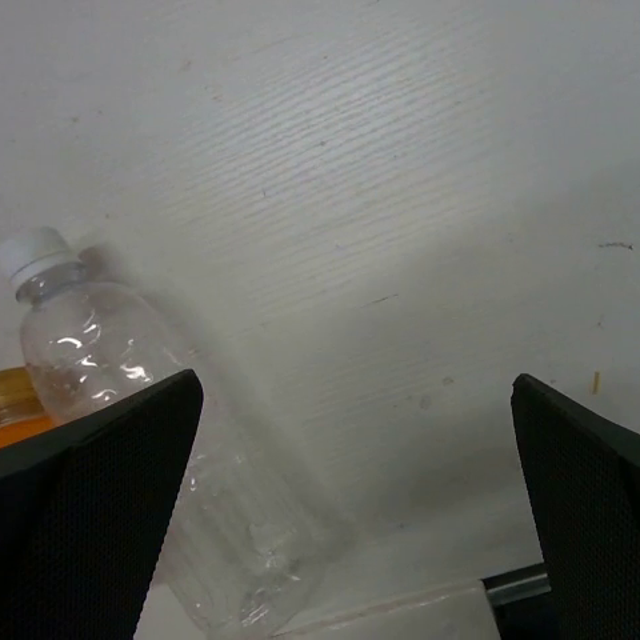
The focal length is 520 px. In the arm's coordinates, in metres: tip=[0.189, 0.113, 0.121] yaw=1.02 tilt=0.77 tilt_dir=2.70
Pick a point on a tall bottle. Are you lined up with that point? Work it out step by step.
Tall bottle: at (242, 566)
Spot straight below the gripper: (389, 335)
Offset right in the picture ≈ -0.080 m
Offset up in the picture ≈ -0.129 m
Picture right, in the arm's axes = (cos(yaw), sin(yaw)) = (cos(1.02), sin(1.02)) = (0.523, 0.852)
Picture up, in the arm's axes = (-sin(yaw), cos(yaw)) = (-0.852, 0.523)
Move = offset right × picture right + offset up × picture up = -0.080 × (0.523, 0.852) + (-0.129) × (-0.852, 0.523) = (0.068, -0.136) m
New position = tip + move = (0.189, 0.113) + (0.068, -0.136) = (0.257, -0.023) m
Length of the move = √(0.068² + (-0.136)²) = 0.152 m
Lined up (within 0.02 m)? 0.152 ≥ 0.02, so no
